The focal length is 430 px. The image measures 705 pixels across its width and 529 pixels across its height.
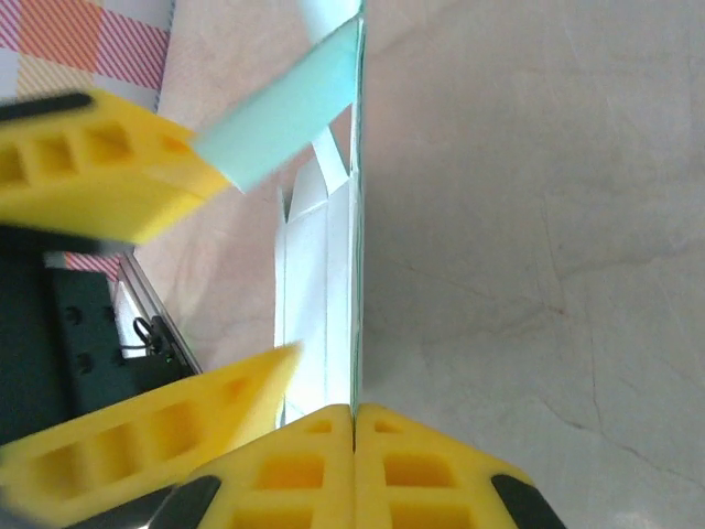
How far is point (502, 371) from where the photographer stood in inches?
9.15

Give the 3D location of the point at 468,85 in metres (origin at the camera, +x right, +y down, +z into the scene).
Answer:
(0.070, -0.105, 0.249)

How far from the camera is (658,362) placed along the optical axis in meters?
0.181

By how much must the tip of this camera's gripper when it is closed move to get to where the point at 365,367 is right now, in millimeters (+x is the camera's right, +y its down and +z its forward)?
(11, 38, 218)

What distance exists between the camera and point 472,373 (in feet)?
0.809

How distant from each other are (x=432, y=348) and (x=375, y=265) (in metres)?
0.071

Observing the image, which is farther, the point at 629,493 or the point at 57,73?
the point at 57,73

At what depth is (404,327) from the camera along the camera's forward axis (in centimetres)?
28.4

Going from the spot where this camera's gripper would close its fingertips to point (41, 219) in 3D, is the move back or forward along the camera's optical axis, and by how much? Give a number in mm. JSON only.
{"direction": "forward", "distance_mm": 23}

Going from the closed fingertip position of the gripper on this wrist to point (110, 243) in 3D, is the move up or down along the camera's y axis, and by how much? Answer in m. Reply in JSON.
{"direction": "up", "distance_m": 0.043}

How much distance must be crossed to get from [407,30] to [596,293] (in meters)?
0.203

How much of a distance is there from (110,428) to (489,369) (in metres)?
0.198

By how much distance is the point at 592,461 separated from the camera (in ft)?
0.654

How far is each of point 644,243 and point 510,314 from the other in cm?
7.1

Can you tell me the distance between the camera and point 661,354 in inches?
7.08

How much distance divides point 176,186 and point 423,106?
199 mm

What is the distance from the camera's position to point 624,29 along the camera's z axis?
0.191 m

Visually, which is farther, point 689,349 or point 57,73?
point 57,73

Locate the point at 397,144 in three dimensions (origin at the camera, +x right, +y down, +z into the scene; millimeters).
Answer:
(33, -81, 290)

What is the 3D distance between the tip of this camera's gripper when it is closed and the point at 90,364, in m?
0.097

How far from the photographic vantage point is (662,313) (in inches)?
7.07

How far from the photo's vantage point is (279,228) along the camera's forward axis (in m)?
0.393

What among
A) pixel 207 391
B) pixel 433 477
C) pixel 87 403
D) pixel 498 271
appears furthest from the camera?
pixel 498 271

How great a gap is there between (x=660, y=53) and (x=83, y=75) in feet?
2.276

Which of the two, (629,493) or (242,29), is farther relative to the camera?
(242,29)

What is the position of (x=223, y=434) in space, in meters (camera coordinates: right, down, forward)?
(-0.028, 0.037, 0.096)

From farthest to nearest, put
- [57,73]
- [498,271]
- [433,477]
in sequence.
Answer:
[57,73]
[498,271]
[433,477]
